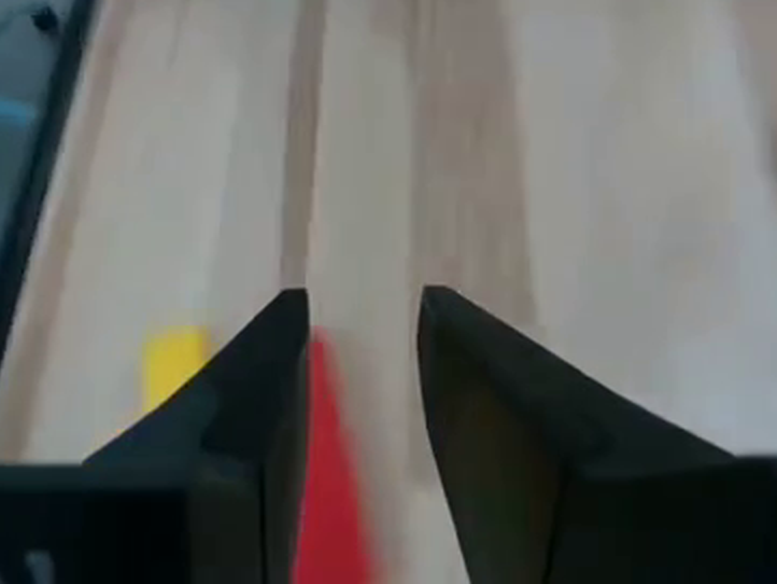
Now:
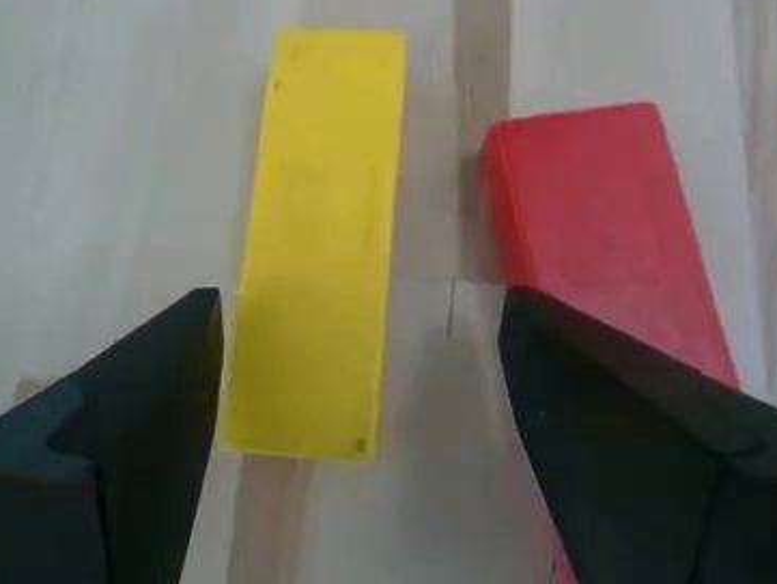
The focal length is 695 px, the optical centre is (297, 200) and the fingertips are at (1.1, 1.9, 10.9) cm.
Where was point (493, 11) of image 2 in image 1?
[301, 282]
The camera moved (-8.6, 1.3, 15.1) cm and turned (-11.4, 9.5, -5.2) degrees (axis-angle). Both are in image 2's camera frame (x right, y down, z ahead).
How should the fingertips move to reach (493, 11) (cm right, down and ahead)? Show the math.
In image 1: (301, 282)
Lens distortion: small
With the camera's turn undone = (301, 282) rotated by (11.4, -9.5, 5.2) degrees = (184, 138)
Shift in x = 184 − 493 = -309 px
Pixels from centre = 184 − 297 = -113 px
Depth = (focal length × move right − pixels from centre × move ahead) / shift = (695 × (-8.6) − (-113) × 15.1) / (-309) = (-5977 − (-1706.3)) / (-309) = -4270.7 / (-309) = 13.8 cm
Right of the camera = (x − centre x) × depth / focal length = (493 − 297) × 13.8 / 695 = 3.9 cm
Down from the camera = (y − centre y) × depth / focal length = (11 − 200) × 13.8 / 695 = -3.8 cm
From the fingertips = (right, down, depth) − fingertips = (3.9, -3.8, 13.8) − (1.1, 1.9, 10.9) = (2.8, -5.7, 2.9) cm
Between the fingers? no
